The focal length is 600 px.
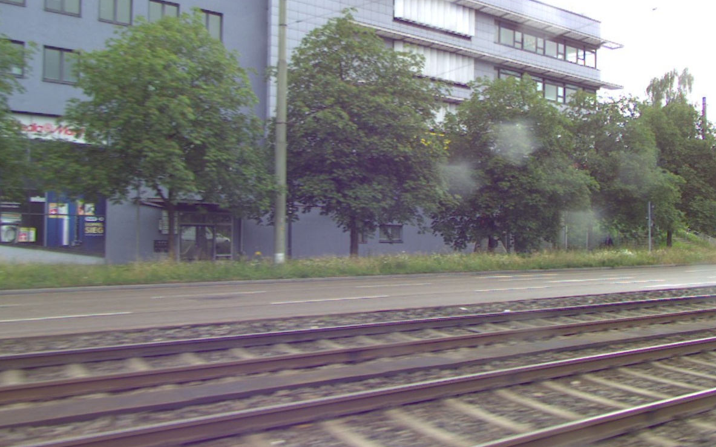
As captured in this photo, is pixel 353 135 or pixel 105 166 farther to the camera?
pixel 353 135

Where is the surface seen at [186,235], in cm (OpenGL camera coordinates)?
(-1148, -75, -3952)

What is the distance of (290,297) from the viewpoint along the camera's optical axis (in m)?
12.8

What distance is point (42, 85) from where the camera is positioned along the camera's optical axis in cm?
3020

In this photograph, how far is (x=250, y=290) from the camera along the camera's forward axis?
584 inches

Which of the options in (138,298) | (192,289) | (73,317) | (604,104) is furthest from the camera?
(604,104)

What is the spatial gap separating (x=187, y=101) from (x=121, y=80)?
2301 millimetres

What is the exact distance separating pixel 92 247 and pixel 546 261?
2349 centimetres

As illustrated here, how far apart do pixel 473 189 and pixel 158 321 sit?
2277 centimetres

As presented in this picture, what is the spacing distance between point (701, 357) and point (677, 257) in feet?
97.7

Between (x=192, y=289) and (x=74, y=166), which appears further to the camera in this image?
(x=74, y=166)

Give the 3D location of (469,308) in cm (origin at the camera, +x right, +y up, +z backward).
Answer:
(204, -150, -1095)

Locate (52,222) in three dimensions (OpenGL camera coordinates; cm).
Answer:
(-1595, 3, -3085)

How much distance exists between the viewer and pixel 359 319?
29.8ft

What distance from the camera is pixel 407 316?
9636 mm

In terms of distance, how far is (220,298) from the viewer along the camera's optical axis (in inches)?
515

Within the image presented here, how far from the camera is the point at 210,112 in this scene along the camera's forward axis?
21581mm

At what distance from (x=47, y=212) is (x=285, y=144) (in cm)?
1382

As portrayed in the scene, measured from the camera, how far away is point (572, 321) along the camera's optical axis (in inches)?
376

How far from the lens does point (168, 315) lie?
32.1 ft

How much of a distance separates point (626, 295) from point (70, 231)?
27849 mm

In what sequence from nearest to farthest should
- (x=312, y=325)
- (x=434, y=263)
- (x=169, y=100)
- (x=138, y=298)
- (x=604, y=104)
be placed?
(x=312, y=325), (x=138, y=298), (x=169, y=100), (x=434, y=263), (x=604, y=104)

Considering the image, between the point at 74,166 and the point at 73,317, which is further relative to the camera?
the point at 74,166
